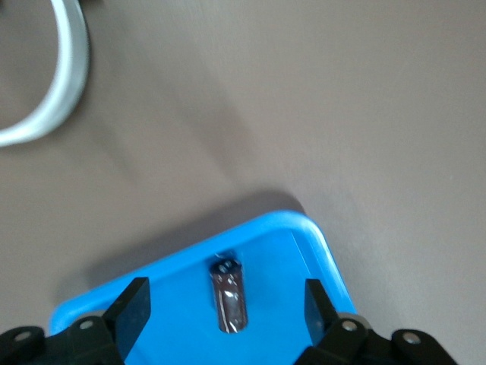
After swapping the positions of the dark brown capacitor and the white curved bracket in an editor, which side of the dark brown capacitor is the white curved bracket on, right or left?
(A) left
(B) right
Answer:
(B) right
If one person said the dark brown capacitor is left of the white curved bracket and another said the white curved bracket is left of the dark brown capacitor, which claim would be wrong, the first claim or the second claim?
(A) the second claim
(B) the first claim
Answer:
(B) the first claim
